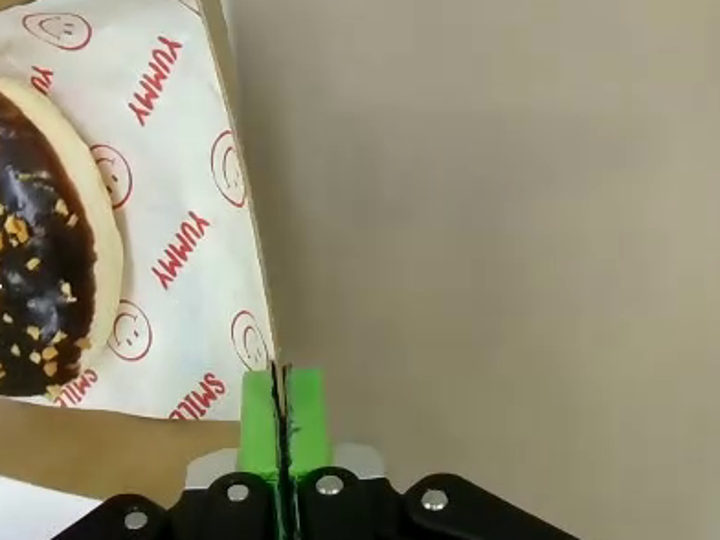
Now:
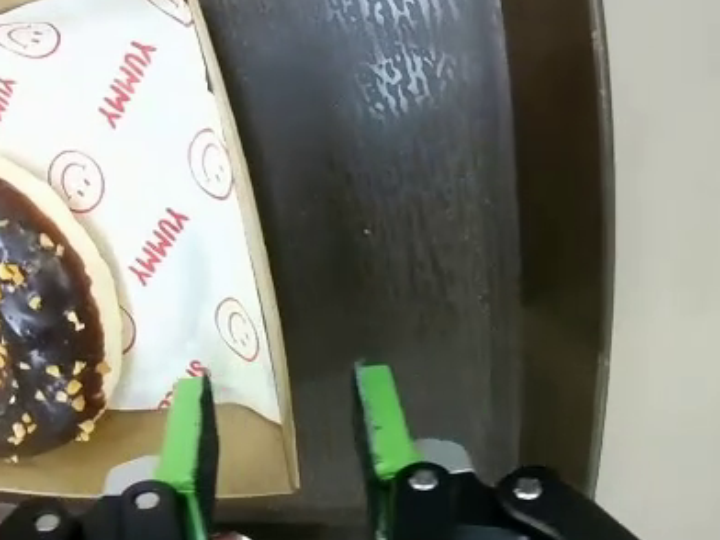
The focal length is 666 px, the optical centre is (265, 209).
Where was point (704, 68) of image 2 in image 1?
out of view
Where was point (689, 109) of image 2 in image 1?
[424, 6]
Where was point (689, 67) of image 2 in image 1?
out of view
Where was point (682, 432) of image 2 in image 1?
out of view
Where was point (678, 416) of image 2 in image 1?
hidden
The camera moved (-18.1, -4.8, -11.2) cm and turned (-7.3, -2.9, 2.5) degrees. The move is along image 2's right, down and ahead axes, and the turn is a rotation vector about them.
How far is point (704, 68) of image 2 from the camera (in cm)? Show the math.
Match in image 1: out of view, so can't triangulate
Estimated depth ≈ 32.2 cm
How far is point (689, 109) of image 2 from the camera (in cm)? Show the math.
Match in image 1: (424, 6)
Lens distortion: too large to triangulate
Estimated depth ≈ 33.0 cm
